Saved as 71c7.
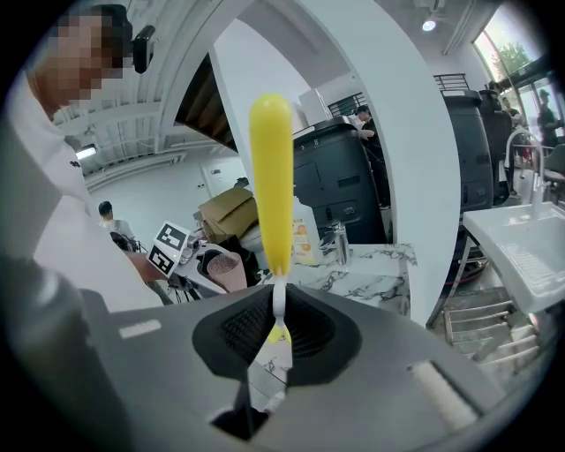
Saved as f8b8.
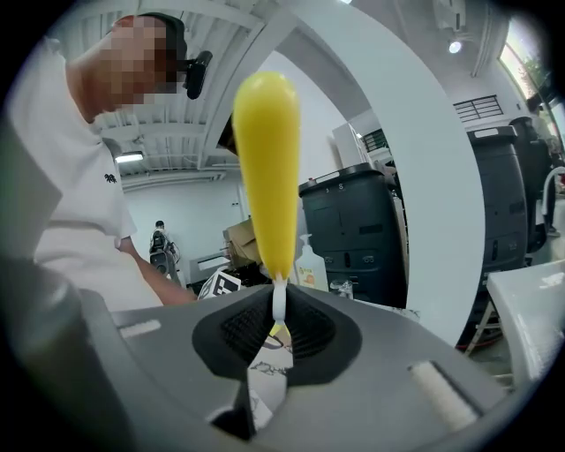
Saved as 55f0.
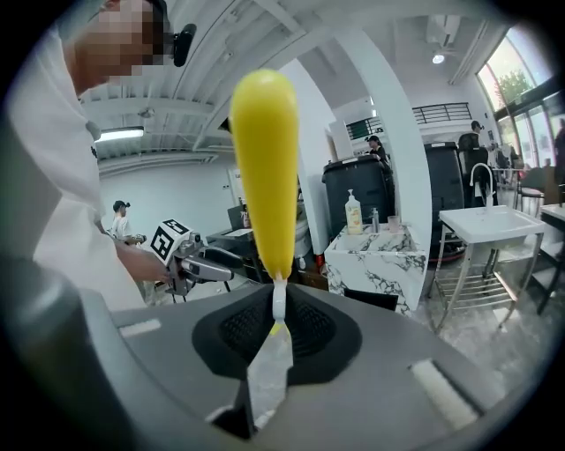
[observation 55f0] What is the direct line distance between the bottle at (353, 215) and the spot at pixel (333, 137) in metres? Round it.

1.9 metres.

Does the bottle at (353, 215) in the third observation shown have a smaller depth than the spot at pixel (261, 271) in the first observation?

Yes.

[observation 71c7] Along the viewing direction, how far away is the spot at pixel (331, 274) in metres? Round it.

0.4 metres.

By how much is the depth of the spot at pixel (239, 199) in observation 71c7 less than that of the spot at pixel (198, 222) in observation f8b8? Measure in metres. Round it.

1.7 metres.

